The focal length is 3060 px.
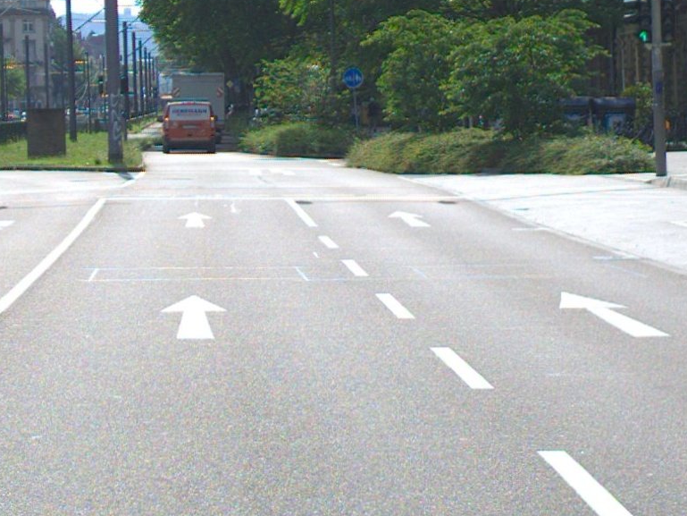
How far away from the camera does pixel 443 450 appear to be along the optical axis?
1347 centimetres

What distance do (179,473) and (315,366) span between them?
17.4 feet

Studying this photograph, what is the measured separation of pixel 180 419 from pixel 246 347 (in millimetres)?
4551

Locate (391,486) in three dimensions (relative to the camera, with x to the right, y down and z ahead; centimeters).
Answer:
(19, 90, 1221)

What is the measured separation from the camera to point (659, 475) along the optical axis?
41.4 ft

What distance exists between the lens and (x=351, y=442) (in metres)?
13.8

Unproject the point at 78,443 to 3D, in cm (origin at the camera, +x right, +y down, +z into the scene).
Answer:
(-120, 83, 1385)

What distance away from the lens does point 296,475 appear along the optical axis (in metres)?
12.6

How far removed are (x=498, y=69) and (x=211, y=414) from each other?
170ft

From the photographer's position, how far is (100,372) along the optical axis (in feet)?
57.3

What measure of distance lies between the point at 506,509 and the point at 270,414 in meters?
3.62

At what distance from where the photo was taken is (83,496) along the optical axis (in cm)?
1187

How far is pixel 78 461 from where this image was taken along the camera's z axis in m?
13.1

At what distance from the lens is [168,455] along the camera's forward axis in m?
13.3

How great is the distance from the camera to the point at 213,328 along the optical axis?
21.2 metres

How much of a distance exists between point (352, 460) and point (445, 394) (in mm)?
2889

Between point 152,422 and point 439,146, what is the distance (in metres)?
55.2

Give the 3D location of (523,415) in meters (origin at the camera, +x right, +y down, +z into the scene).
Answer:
(0.88, 0.76, 14.99)
